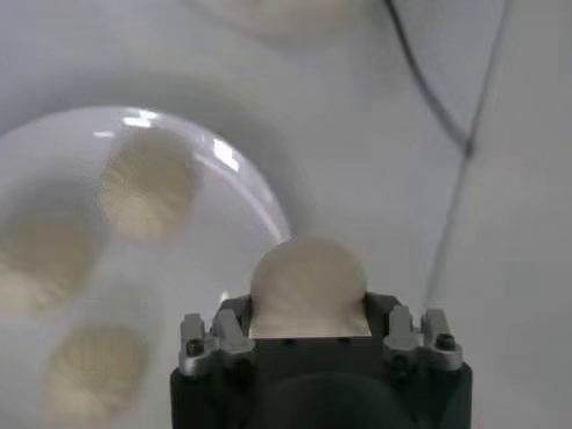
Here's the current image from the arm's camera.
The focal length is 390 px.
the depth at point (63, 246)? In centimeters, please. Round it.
~37 cm

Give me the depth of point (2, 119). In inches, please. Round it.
~14 in

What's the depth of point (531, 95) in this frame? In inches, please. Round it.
~21 in

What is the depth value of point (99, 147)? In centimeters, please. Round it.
~37 cm

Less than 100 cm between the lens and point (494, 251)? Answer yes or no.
yes

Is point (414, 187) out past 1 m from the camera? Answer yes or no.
no

